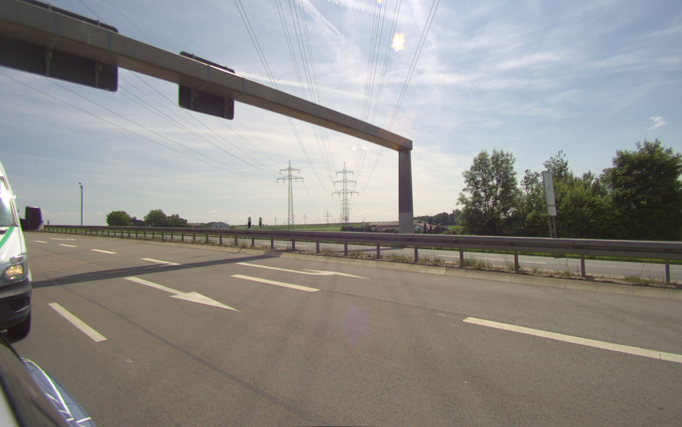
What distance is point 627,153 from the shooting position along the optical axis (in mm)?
32415

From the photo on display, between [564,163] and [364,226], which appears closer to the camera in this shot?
[364,226]

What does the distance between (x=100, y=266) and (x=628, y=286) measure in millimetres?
13526

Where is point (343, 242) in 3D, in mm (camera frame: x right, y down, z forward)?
(257, 940, 11528)

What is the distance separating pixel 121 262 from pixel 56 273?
7.33ft

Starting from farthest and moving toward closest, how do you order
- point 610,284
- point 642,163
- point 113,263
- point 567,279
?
point 642,163, point 113,263, point 567,279, point 610,284

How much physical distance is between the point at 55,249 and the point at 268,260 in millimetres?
13768

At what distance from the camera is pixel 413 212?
2212 centimetres

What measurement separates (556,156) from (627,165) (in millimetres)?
8181

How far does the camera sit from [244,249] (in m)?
14.6

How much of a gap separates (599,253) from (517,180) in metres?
33.6

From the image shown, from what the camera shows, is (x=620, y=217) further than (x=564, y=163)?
No

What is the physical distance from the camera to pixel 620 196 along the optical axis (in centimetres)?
3074

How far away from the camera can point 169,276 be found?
29.9ft

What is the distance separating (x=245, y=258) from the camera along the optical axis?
12754mm

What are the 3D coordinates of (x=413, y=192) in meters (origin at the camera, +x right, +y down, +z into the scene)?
(4.92, -1.22, 22.49)

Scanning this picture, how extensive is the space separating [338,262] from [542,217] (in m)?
28.1

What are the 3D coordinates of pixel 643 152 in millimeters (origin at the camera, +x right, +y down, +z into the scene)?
(27980, -5258, 32265)

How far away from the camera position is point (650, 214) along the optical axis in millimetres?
29618

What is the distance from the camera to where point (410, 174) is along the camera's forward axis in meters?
22.3

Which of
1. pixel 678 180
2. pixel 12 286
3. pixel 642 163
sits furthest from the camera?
pixel 642 163

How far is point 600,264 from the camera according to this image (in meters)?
12.0

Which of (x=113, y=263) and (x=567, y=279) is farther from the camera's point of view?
(x=113, y=263)
